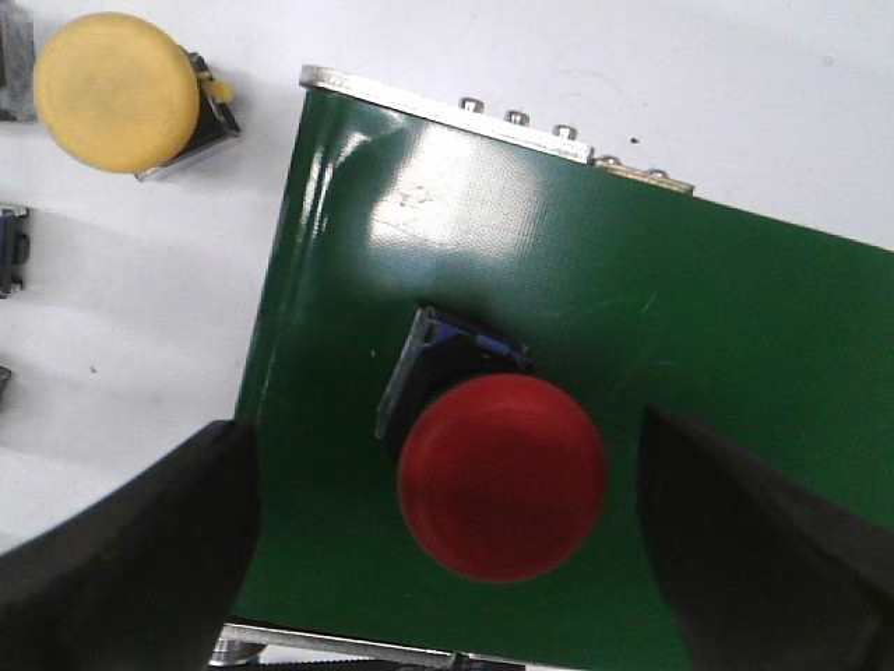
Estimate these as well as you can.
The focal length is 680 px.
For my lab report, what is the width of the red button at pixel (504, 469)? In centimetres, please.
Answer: Approximately 4.0 centimetres.
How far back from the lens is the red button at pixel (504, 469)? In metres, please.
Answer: 0.129 metres or so.
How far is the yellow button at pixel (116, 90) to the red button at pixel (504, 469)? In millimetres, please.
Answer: roughly 130 millimetres
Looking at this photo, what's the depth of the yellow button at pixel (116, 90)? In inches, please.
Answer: Approximately 6.6 inches.
